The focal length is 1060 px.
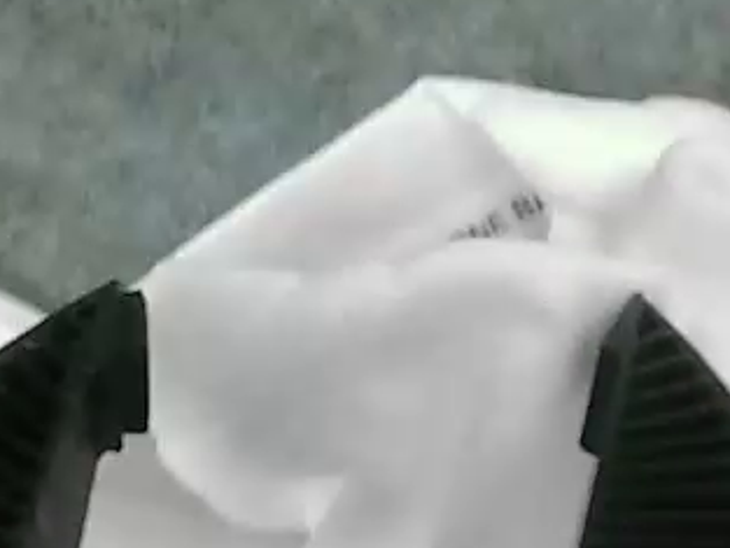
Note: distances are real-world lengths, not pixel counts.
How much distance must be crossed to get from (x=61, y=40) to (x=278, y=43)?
0.032m

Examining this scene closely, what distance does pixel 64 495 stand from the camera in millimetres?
104

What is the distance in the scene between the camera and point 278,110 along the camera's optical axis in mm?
158

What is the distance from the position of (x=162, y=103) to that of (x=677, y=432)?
3.33 inches

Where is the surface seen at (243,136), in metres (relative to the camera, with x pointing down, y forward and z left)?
(-0.021, 0.159, 0.018)

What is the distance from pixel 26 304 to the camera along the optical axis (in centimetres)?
16.7

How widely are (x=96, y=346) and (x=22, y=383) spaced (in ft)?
0.037

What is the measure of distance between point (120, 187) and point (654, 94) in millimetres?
81

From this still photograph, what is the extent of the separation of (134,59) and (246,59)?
17 mm

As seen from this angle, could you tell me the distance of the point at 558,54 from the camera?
15.9 centimetres

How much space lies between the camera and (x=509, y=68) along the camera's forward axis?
159 millimetres

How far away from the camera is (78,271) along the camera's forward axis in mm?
166

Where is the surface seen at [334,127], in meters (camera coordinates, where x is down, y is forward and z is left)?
(-0.022, 0.159, 0.004)

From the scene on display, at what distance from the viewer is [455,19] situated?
0.155 meters

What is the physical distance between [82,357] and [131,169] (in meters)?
0.050

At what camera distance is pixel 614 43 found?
15.9cm

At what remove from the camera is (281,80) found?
0.510 ft

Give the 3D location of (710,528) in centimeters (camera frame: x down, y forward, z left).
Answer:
(2.1, 9.8, -2.9)
